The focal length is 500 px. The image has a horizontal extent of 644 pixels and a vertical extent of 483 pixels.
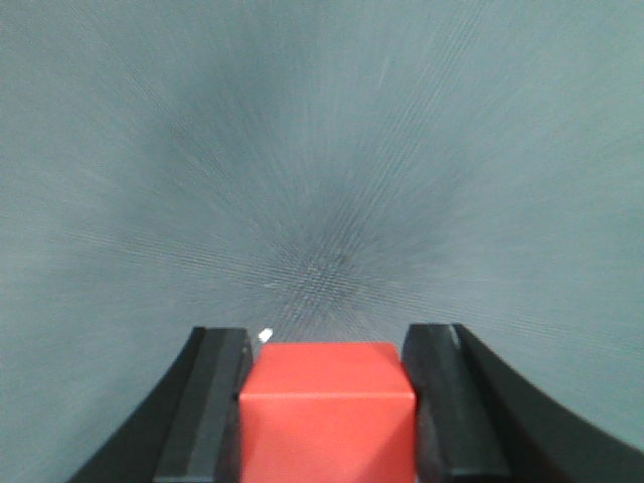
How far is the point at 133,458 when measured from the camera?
0.072m

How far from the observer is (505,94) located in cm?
19.3

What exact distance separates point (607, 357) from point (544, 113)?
94 millimetres

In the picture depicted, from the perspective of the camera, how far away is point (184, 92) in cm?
18.6

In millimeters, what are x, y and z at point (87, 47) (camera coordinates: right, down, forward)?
(-87, -66, 187)

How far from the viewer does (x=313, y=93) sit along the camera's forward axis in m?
0.189

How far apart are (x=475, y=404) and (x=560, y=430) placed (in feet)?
0.052

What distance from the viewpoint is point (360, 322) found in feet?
0.583

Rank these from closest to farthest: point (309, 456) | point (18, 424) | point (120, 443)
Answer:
1. point (120, 443)
2. point (309, 456)
3. point (18, 424)

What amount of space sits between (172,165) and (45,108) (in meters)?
0.050

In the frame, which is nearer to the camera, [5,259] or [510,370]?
[510,370]

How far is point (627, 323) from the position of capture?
0.602ft

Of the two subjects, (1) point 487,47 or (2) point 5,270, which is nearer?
(2) point 5,270

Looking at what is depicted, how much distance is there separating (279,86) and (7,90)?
9.9 centimetres

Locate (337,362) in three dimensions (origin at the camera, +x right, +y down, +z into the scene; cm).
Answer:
(0.3, 3.0, 10.6)

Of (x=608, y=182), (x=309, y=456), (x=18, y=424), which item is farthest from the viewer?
(x=608, y=182)

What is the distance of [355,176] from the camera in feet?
0.608

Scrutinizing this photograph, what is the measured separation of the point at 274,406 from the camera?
9.4cm

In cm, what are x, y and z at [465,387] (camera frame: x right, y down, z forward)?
(2.5, 2.9, 8.8)

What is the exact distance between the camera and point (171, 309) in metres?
0.175

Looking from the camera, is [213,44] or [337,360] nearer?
[337,360]

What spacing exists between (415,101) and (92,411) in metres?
0.160

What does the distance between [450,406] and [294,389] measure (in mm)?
29
